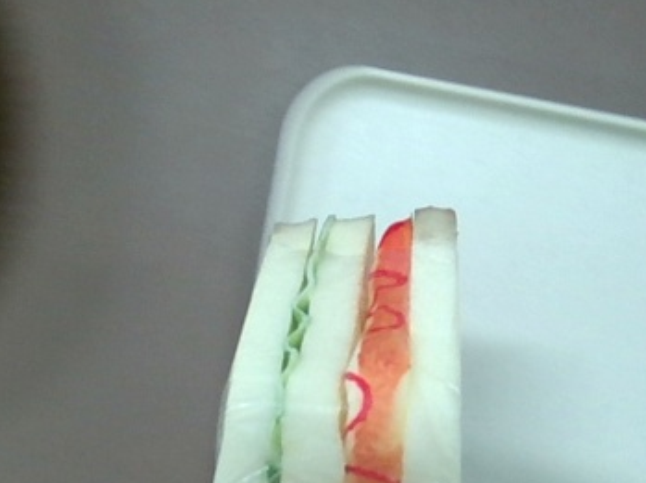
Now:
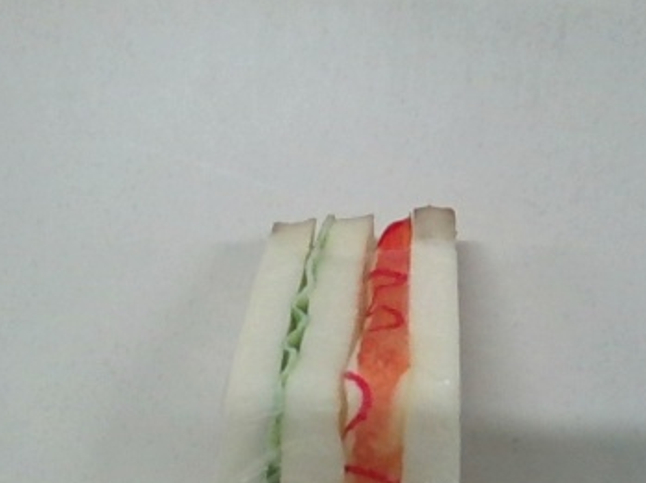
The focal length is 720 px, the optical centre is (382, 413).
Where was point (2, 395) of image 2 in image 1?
hidden
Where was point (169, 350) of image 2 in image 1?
[510, 370]
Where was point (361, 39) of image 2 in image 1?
out of view
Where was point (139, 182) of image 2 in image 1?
[517, 260]
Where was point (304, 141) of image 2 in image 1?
[631, 252]
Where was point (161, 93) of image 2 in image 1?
[545, 207]
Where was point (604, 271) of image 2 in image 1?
out of view
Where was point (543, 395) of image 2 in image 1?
out of view
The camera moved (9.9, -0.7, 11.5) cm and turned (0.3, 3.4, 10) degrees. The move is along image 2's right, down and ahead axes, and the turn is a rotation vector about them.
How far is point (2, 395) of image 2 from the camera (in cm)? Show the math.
Match in image 1: hidden, so can't triangulate
Estimated depth ≈ 22.0 cm
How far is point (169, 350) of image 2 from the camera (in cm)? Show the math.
Match in image 1: (510, 370)
Lens distortion: small
With the camera's turn undone = (510, 370) rotated by (-0.3, -3.4, -10) degrees = (458, 356)
Disparity in x = 458 - 169 = 289 px
Pixels from centre = 458 - 382 = 76 px
Depth = (focal length * move right - pixels from centre * move ahead) / disparity = (720 * 9.9 - 76 * 11.5) / 289 = (7128 - 874) / 289 = 6254 / 289 = 21.6 cm
